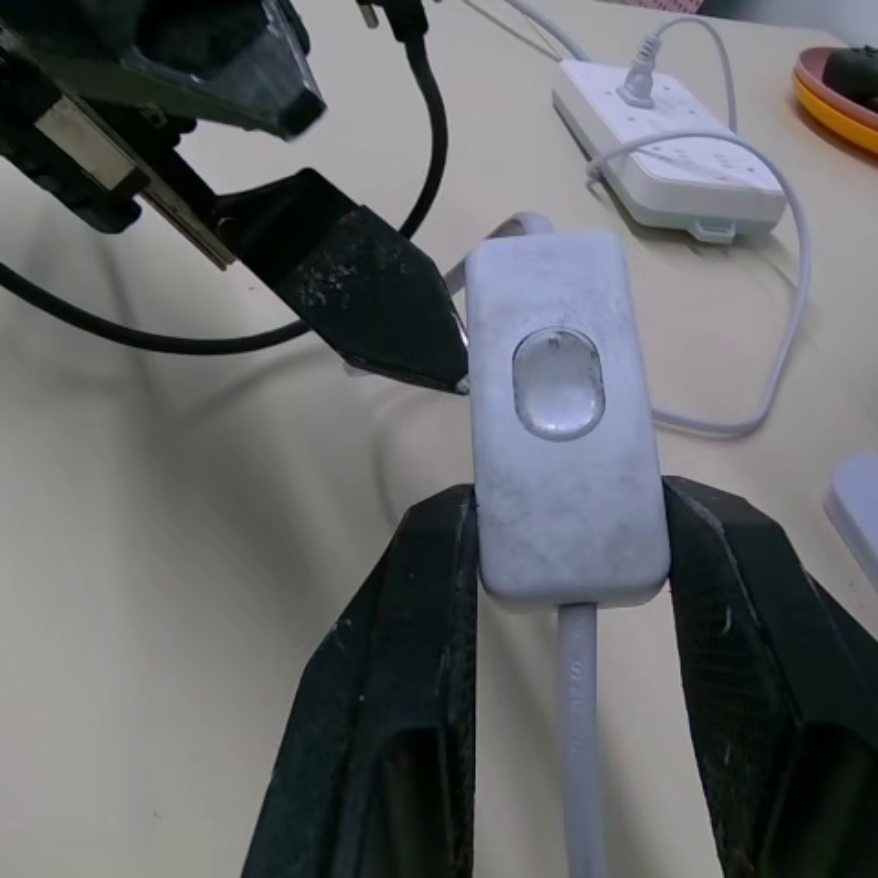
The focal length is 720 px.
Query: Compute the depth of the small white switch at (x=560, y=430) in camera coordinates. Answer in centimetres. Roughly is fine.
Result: 10 cm
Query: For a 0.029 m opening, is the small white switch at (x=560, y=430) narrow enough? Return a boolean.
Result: true
